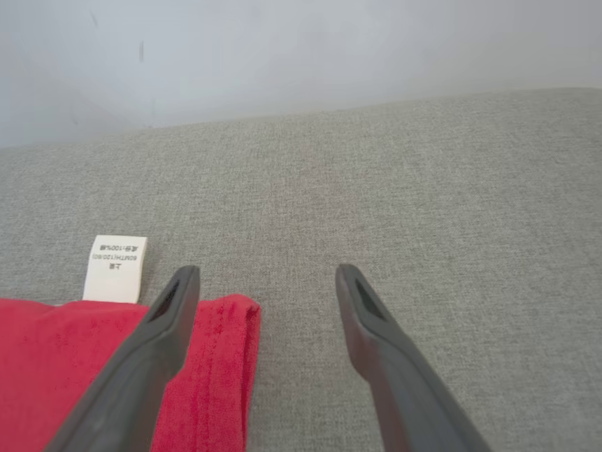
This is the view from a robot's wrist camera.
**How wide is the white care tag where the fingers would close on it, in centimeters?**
around 2.5 centimetres

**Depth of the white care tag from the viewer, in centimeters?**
around 15.8 centimetres

